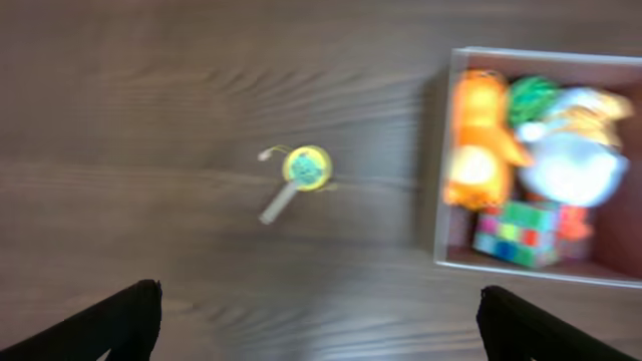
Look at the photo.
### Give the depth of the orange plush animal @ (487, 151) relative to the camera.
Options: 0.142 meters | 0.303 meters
0.303 meters

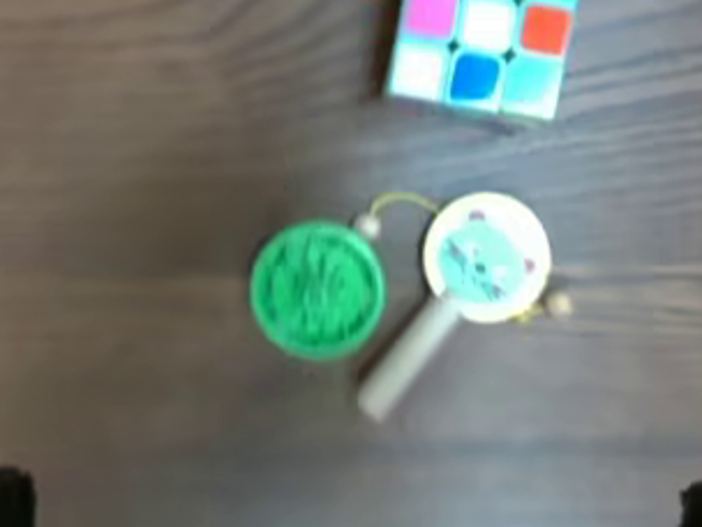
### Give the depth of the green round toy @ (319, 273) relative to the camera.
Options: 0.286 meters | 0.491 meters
0.286 meters

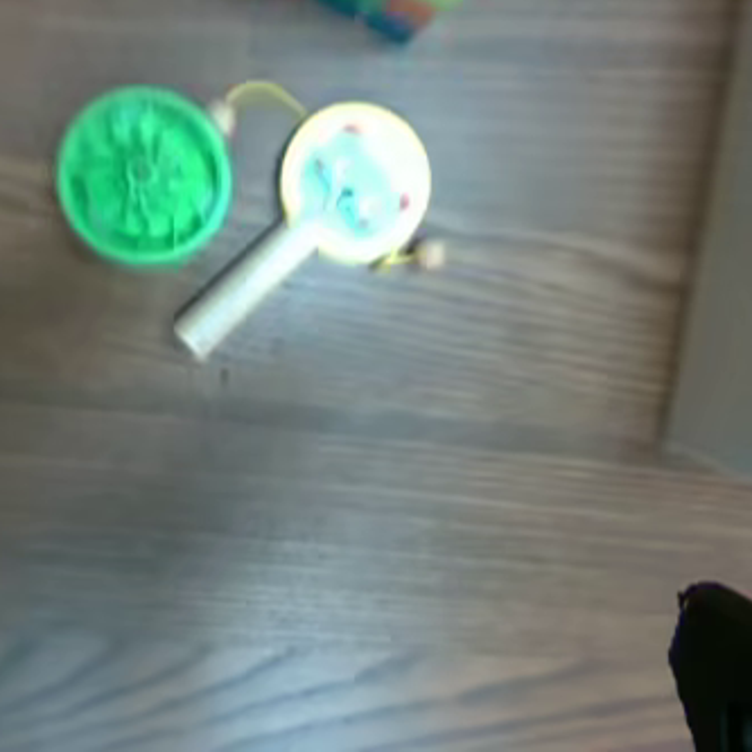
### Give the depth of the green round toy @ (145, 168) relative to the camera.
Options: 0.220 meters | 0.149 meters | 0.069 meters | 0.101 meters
0.220 meters

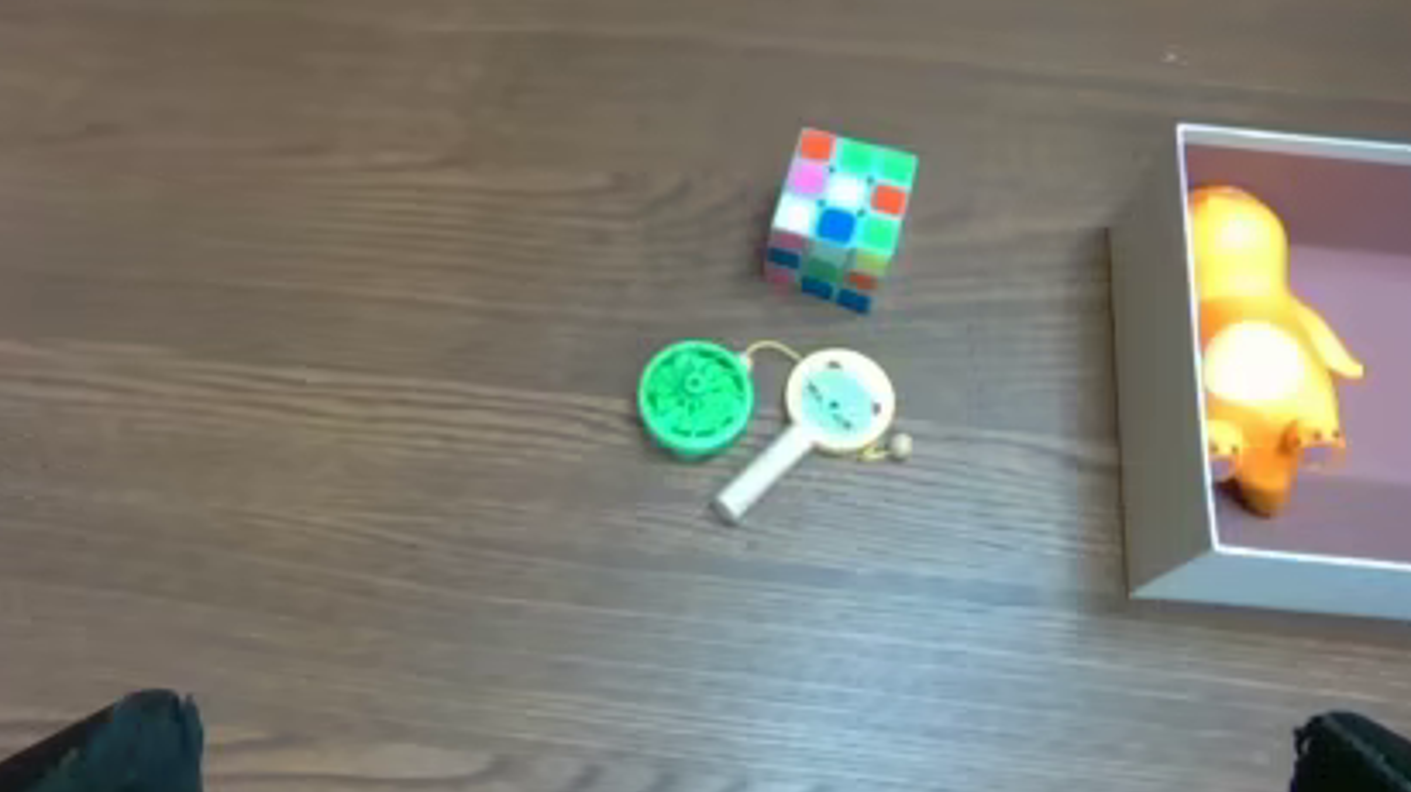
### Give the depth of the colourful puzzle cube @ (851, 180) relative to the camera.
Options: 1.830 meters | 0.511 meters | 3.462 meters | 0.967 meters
0.511 meters

